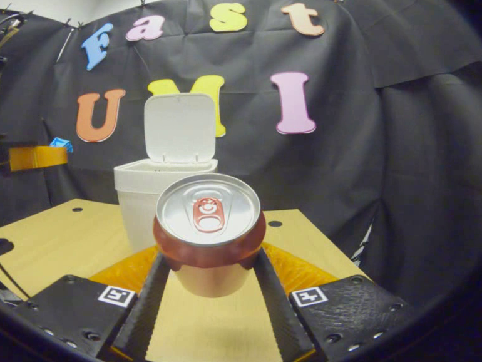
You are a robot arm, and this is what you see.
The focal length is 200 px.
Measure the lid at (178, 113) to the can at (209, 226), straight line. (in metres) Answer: Around 0.450 metres
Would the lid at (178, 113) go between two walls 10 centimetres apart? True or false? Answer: False
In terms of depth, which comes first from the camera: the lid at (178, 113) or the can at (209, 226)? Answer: The can
